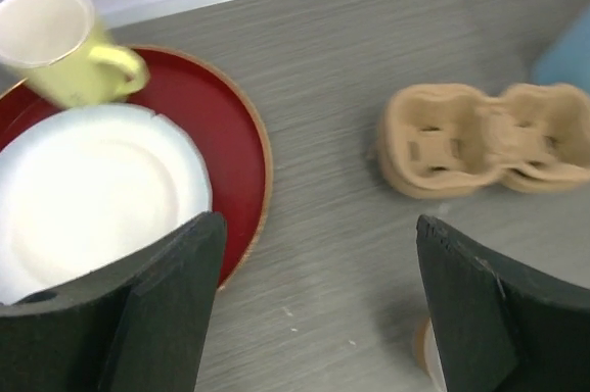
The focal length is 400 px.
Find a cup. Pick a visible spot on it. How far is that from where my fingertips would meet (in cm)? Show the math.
Where the fingertips would meet: at (319, 221), depth ≈ 14.9 cm
Cup: at (55, 42), depth ≈ 33.0 cm
Forward = object depth - fingertip depth = 33.0 - 14.9 = 18.1 cm
Right of the fingertips ≈ -22.3 cm
Down from the fingertips ≈ -12.7 cm
Straight-line distance = √(forward² + right² + down²) = √(18.1² + (-22.3)² + (-12.7)²) = 31.4 cm
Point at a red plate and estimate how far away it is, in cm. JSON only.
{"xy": [187, 91], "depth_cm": 43.5}
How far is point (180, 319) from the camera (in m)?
0.104
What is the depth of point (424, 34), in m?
0.492
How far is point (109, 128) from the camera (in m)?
0.379
